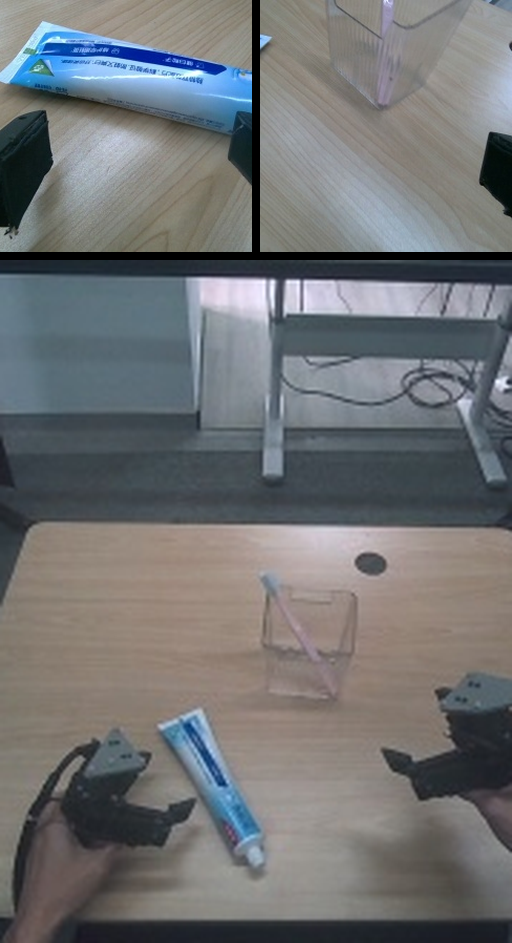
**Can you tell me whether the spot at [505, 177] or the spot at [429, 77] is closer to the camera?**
The spot at [505, 177]

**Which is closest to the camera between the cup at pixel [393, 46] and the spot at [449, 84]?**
The cup at pixel [393, 46]

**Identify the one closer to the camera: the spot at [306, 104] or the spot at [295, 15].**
The spot at [306, 104]

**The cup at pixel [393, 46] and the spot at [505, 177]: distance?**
133 mm

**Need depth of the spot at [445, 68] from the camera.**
317 mm

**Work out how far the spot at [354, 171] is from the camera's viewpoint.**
211 mm

